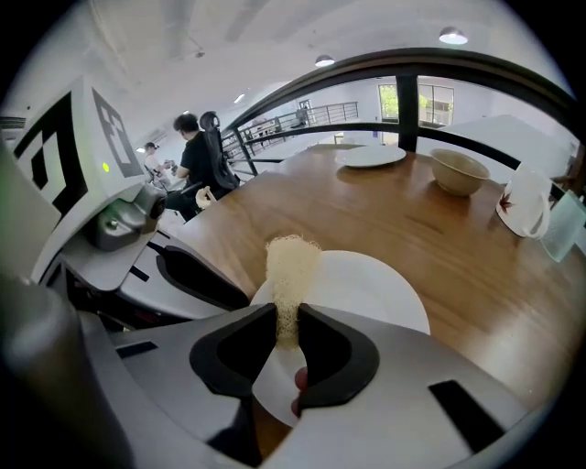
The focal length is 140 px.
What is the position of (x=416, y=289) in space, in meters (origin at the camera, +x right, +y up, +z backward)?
(0.111, -0.049, -0.097)

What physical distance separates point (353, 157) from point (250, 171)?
1.391m

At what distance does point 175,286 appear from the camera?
6.3 cm

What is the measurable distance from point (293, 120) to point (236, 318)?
459.4cm

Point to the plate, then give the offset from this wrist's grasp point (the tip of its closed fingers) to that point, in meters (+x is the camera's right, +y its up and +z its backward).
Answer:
(365, 288), offset (0.070, 0.007, -0.002)

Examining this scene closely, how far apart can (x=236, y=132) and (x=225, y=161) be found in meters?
0.297

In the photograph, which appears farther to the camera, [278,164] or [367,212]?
[278,164]

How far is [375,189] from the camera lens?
20.5cm

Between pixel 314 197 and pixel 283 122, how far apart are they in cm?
438.0

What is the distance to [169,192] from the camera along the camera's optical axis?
1130 millimetres

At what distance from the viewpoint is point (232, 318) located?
0.073 m

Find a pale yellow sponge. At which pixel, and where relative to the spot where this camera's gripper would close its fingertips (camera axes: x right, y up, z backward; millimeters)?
(288, 271), offset (3, 23, -6)

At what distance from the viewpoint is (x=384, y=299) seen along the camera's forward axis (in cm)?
9.6

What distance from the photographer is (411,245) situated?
0.411 feet

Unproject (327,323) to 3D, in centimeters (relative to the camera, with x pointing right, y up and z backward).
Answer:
(1.9, -5.0, -7.0)

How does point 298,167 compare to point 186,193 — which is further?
point 186,193

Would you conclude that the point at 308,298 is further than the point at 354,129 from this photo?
No

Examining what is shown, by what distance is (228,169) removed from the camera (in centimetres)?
121.5

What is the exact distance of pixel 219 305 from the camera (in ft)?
0.273
